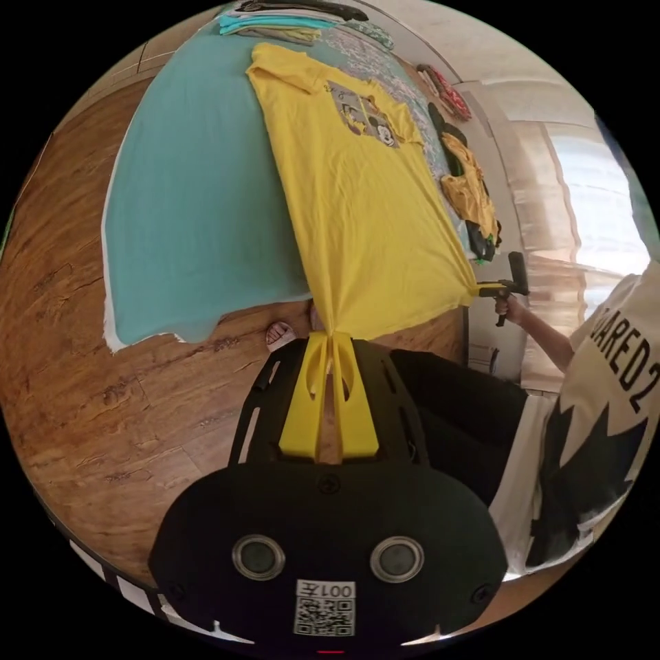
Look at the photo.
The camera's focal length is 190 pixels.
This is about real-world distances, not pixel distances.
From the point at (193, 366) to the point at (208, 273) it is 58.7 cm.
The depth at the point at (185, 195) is 12.1 cm.
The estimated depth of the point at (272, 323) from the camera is 72.8 cm.
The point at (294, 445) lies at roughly 6.3 cm from the camera.
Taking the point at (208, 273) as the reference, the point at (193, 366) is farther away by 42.1 cm.
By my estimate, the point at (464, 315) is 183.5 cm from the camera.
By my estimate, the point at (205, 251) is 14.3 cm from the camera.
